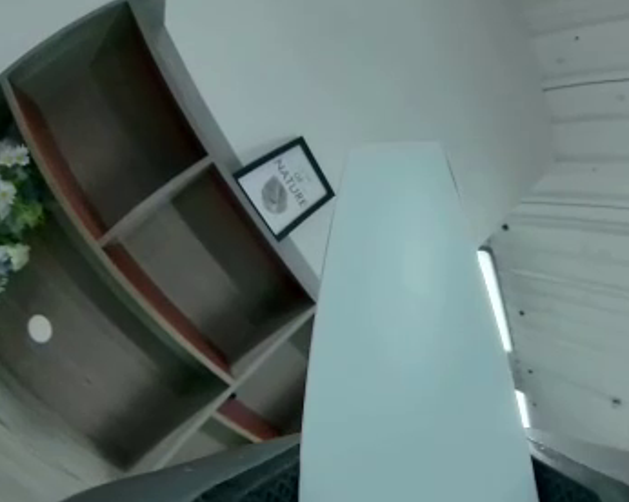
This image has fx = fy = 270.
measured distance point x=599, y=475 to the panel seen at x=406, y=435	0.063 meters
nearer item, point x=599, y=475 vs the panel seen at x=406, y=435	Point x=599, y=475
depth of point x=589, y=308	1.405 meters
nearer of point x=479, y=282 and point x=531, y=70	Point x=479, y=282
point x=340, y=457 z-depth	0.078 meters
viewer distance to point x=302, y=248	0.650 meters
